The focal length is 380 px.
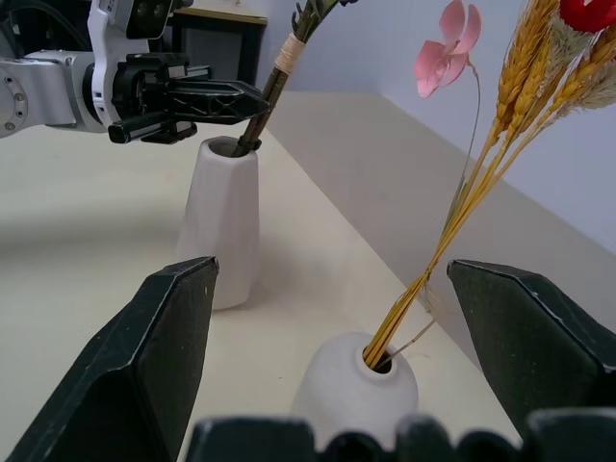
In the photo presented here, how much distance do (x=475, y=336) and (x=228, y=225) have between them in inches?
8.91

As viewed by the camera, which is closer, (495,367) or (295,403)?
(495,367)

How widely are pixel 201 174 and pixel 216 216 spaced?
3.2cm

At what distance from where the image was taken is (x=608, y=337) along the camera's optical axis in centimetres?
6.2

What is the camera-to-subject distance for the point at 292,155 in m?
0.626

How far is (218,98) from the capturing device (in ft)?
0.828

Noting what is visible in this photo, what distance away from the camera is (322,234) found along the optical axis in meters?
0.477

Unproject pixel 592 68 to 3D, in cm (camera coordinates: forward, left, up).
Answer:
(15.4, -11.9, 6.7)

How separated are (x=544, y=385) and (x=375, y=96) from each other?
0.947 m

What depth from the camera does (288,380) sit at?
0.312m

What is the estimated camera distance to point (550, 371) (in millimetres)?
66

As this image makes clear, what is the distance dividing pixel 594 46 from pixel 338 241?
0.343 meters

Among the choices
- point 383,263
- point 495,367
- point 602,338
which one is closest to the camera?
point 602,338

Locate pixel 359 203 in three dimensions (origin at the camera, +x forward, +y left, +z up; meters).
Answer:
(0.556, -0.083, 0.040)

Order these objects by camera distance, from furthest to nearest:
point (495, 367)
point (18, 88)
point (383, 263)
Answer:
point (383, 263)
point (18, 88)
point (495, 367)

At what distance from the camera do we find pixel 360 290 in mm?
416

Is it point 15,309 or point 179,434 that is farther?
point 15,309

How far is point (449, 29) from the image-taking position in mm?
193

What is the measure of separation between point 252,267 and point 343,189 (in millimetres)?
278

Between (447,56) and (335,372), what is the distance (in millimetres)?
187

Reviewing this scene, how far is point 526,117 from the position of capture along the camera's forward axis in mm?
173

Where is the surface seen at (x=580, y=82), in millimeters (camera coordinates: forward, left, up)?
(157, -117, 62)
